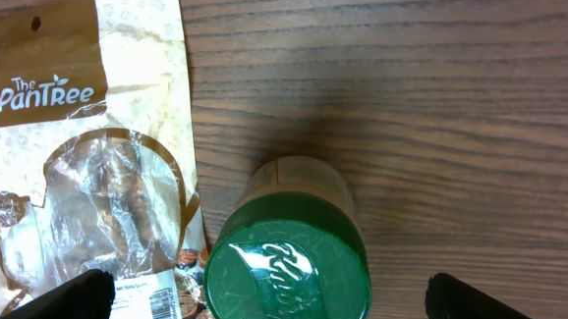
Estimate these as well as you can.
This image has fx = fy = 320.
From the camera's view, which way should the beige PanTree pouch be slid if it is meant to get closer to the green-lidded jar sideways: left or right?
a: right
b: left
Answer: a: right
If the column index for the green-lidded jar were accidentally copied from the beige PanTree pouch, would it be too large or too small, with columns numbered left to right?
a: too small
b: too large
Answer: a: too small
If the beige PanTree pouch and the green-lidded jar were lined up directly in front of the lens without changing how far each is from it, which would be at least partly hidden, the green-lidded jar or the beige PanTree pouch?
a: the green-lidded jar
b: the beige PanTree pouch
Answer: b: the beige PanTree pouch
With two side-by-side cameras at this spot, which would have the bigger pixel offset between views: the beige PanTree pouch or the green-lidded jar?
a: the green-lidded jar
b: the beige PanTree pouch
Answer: a: the green-lidded jar
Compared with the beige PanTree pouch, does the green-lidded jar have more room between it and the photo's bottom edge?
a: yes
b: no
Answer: b: no
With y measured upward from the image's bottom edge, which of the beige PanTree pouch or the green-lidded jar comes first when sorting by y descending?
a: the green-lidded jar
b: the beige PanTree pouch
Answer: b: the beige PanTree pouch
